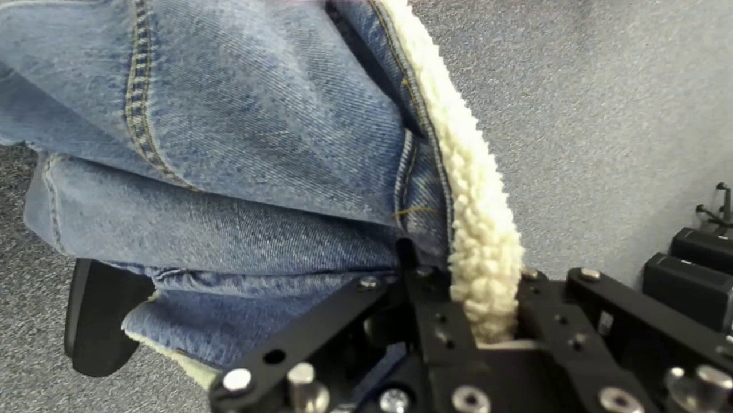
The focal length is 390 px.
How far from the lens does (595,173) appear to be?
258.3 cm

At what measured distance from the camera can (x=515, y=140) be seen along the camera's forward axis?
81.50 inches

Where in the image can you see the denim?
(257, 115)

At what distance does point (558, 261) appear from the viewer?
264.6 centimetres

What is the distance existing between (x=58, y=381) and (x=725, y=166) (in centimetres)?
517.2

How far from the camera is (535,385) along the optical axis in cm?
8.5

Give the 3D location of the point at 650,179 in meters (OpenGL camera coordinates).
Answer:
(2.229, 0.201, -3.018)

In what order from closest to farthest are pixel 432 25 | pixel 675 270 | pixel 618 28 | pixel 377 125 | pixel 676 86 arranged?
pixel 377 125, pixel 432 25, pixel 618 28, pixel 676 86, pixel 675 270

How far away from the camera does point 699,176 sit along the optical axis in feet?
11.474

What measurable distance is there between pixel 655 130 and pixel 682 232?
4.343ft

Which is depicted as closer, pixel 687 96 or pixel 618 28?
pixel 618 28

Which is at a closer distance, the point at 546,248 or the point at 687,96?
the point at 546,248

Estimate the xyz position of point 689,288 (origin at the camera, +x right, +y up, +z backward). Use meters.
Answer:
(2.606, -0.657, -3.111)

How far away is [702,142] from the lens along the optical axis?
130.87 inches

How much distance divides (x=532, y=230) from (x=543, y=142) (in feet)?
1.758

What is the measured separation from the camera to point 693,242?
3.406 meters

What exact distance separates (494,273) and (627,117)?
3.078 meters

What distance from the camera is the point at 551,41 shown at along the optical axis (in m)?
2.005
